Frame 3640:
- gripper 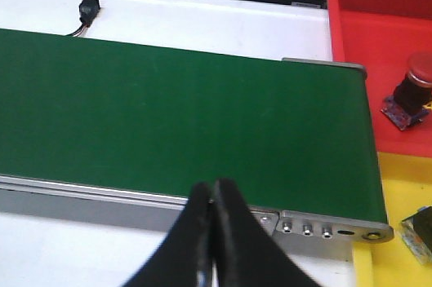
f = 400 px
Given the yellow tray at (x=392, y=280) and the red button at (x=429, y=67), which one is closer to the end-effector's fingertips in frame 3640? yellow tray
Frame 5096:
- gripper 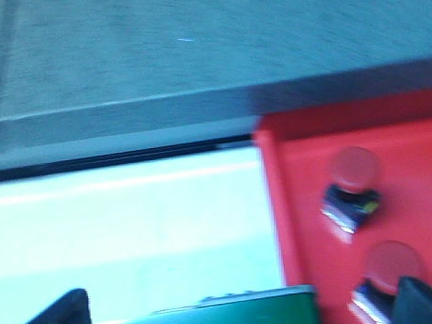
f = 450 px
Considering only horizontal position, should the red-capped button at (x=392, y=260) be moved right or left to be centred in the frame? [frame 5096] left
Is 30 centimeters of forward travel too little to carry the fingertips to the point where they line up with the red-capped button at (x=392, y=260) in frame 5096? nope
